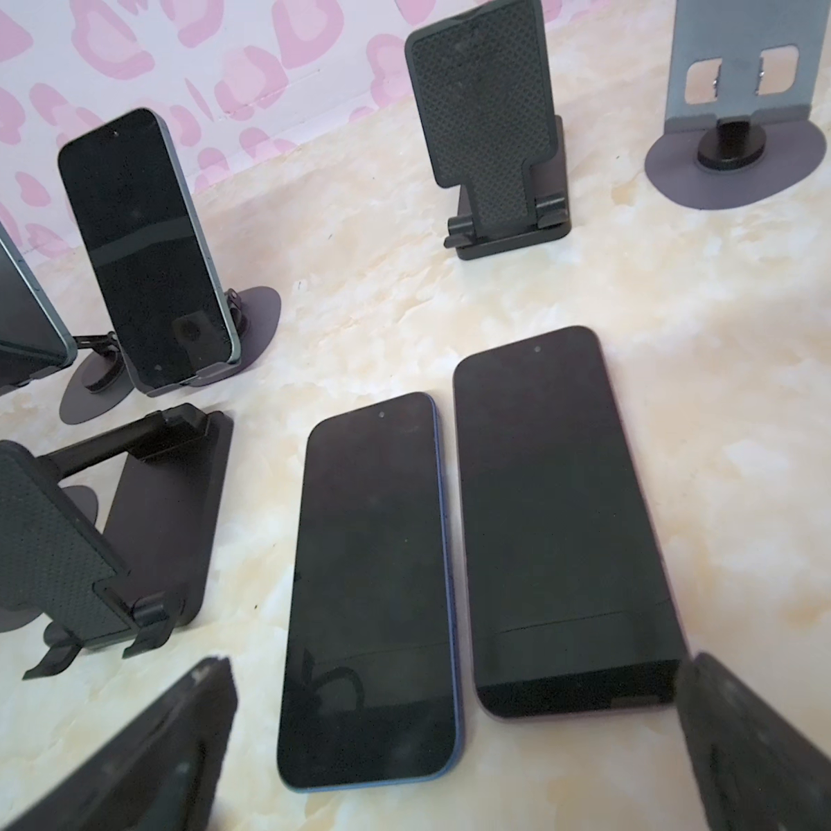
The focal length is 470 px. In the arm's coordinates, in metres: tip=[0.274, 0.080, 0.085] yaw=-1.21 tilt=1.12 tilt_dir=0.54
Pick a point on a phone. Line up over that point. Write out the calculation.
Phone: at (370, 699)
Going straight down, the gripper lands at: (526, 714)
Error right in the image ~ -0.056 m
Error up in the image ~ 0.006 m
Image right, in the arm's axes = (cos(yaw), sin(yaw)) = (cos(-1.21), sin(-1.21)) = (0.353, -0.936)
Image up, in the arm's axes = (-sin(yaw), cos(yaw)) = (0.936, 0.353)
Move = error right * image right + error up * image up = -0.056 * (0.353, -0.936) + 0.006 * (0.936, 0.353) = (-0.014, 0.055) m
New position = tip + move = (0.274, 0.080) + (-0.014, 0.055) = (0.260, 0.135) m
Distance to move = sqrt((-0.014)**2 + 0.055**2) = 0.057 m
Lined up before the move (within 0.02 m)? 0.057 >= 0.02, so no
